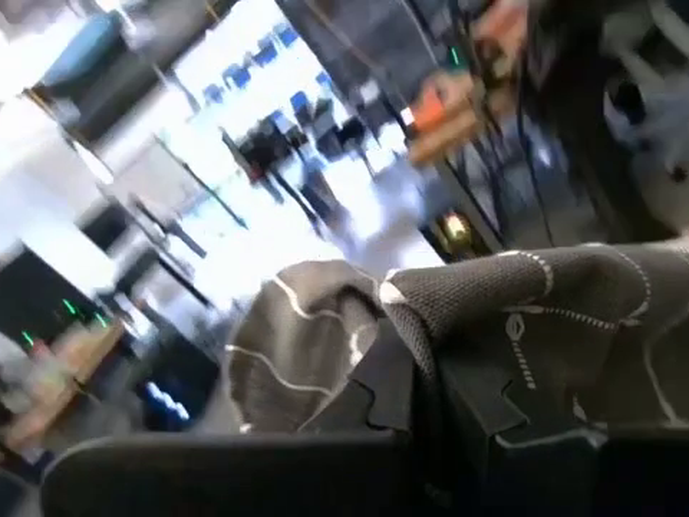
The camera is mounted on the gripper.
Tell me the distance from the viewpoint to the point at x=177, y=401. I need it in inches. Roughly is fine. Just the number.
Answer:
134
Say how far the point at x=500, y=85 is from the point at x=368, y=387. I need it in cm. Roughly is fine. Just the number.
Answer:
194
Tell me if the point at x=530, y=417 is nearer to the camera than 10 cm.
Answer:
yes
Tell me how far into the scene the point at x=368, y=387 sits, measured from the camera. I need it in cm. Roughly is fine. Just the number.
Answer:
7
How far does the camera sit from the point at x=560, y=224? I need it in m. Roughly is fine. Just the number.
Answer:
2.00
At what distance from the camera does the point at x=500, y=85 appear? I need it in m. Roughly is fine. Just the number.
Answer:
1.78
